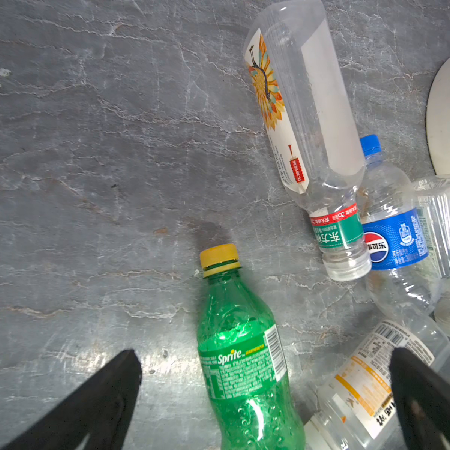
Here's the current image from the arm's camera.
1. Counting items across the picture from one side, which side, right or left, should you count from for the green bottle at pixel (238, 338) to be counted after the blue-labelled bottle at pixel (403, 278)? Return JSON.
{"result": "right"}
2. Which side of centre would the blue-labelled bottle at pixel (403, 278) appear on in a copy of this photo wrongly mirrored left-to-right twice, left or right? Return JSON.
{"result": "right"}
